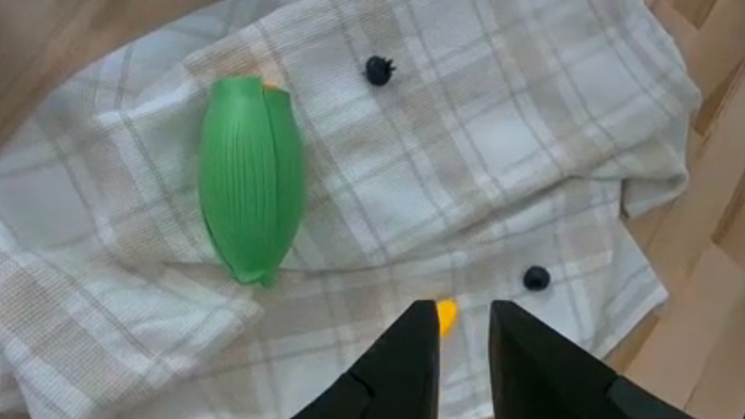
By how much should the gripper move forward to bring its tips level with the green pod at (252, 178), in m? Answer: Projected onto the approach axis, the distance from the fingertips to the green pod at (252, 178) comes to 0.136 m.
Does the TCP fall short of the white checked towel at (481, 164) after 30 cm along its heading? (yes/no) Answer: No
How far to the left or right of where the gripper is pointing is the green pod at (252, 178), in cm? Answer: Compared with the fingertips, the green pod at (252, 178) sits off to the side by 8.0 cm left.
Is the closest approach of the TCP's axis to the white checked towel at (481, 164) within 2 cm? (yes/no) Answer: No
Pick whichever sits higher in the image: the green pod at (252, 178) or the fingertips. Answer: The green pod at (252, 178) is higher in the image.
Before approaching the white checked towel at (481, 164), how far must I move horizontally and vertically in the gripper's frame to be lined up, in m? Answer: In the gripper frame, pointing the fingers straight at the white checked towel at (481, 164) calls for a shift of 0.024 m right and 0.021 m down.
